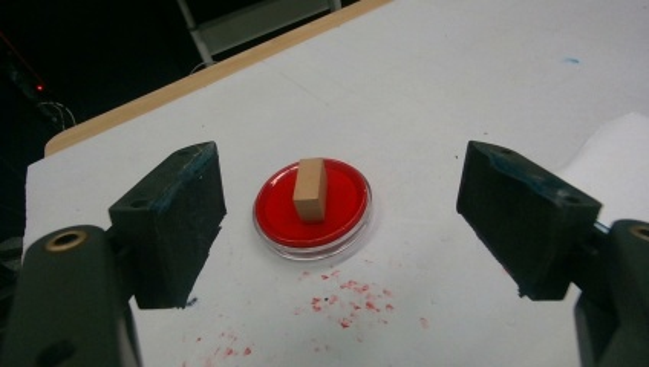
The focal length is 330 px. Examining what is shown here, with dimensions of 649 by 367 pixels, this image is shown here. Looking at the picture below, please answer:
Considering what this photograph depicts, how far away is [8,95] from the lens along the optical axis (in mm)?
1274

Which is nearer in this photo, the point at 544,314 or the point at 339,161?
the point at 544,314

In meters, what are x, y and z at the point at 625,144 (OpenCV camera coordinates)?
(0.204, -0.027, 0.223)

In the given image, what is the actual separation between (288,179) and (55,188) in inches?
9.32

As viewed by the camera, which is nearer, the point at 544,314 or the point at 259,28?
the point at 544,314

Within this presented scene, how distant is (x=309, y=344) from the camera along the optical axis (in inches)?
6.73

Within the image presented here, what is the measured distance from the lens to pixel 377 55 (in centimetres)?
37.4

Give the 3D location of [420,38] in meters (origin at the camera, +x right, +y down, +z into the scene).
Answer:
(0.111, -0.168, 0.384)

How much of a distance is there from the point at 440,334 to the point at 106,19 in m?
1.760

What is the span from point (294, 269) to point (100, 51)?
5.627ft

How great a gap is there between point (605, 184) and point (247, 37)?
173.5cm

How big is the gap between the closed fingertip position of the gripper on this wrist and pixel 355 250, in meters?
0.109

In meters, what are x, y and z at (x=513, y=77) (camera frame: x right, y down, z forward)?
(0.171, -0.097, 0.300)

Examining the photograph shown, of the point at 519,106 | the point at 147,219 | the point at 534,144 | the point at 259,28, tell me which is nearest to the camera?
the point at 147,219

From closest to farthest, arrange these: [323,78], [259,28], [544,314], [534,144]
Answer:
[544,314] < [534,144] < [323,78] < [259,28]

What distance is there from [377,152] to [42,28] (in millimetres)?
1719

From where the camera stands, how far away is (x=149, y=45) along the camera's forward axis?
1510 millimetres

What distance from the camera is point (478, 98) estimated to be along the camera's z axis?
11.30 inches

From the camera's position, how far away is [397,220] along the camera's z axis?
21.5 cm

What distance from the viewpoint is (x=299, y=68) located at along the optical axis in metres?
0.386

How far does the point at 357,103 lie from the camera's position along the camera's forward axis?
316mm

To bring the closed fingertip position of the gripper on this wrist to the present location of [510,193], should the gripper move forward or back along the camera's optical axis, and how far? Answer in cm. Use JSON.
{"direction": "back", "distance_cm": 2.3}

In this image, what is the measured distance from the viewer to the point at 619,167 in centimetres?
21.2

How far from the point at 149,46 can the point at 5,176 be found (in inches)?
30.28

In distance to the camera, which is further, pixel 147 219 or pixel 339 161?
pixel 339 161

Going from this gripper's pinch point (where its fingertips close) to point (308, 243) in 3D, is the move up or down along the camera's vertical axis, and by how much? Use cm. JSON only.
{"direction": "down", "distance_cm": 4.0}

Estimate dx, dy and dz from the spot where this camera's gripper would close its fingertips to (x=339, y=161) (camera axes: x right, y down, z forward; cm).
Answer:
(0.6, -1.2, 13.5)
